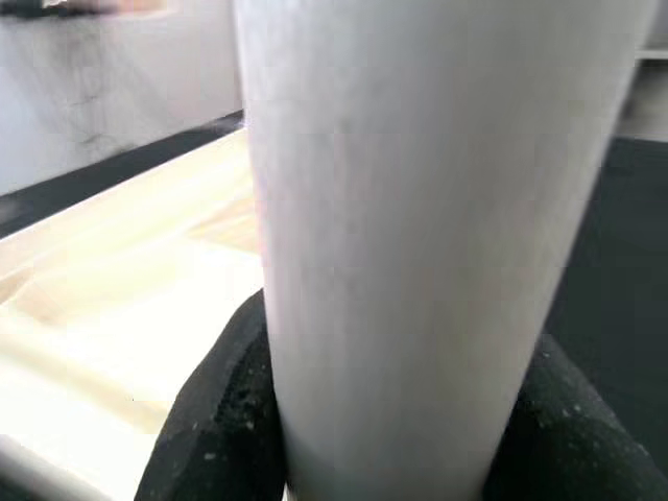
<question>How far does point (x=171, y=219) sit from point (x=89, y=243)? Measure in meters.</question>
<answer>0.065 m</answer>
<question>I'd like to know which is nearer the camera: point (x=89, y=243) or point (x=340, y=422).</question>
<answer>Point (x=340, y=422)</answer>
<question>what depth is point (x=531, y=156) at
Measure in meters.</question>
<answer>0.044 m</answer>
